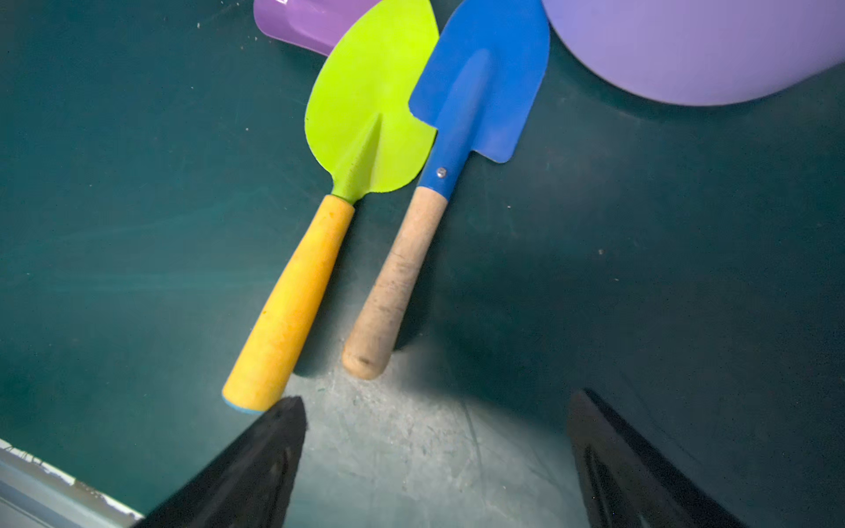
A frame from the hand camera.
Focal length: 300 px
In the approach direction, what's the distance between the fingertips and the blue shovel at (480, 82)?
121mm forward.
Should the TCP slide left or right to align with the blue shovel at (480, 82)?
right
